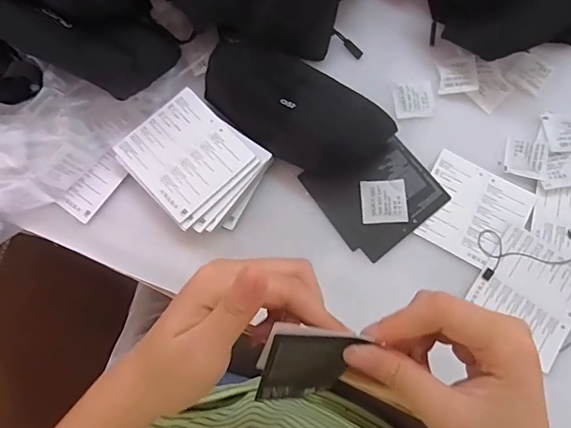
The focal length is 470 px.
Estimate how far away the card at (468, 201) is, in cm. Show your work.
Edges: (430, 171), (527, 220)
Physical size ~ 10.3 cm
Size in pixels = sqrt((527 - 430)**2 + (220 - 171)**2) = 109 px
Depth = focal length * physical size / size in pixels = 470 * 10.3 / 109 = 44.4 cm
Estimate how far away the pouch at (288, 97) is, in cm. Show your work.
Edges: (210, 56), (382, 153)
Physical size ~ 19.1 cm
Size in pixels = sqrt((382 - 210)**2 + (153 - 56)**2) = 197 px
Depth = focal length * physical size / size in pixels = 470 * 19.1 / 197 = 45.6 cm
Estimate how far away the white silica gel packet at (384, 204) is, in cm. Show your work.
Edges: (360, 201), (406, 201)
Physical size ~ 4.3 cm
Size in pixels = 406 - 360 = 46 px
Depth = focal length * physical size / size in pixels = 470 * 4.3 / 46 = 43.9 cm
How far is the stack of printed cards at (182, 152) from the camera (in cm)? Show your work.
Edges: (138, 126), (233, 227)
Physical size ~ 12.9 cm
Size in pixels = sqrt((233 - 138)**2 + (227 - 126)**2) = 139 px
Depth = focal length * physical size / size in pixels = 470 * 12.9 / 139 = 43.6 cm
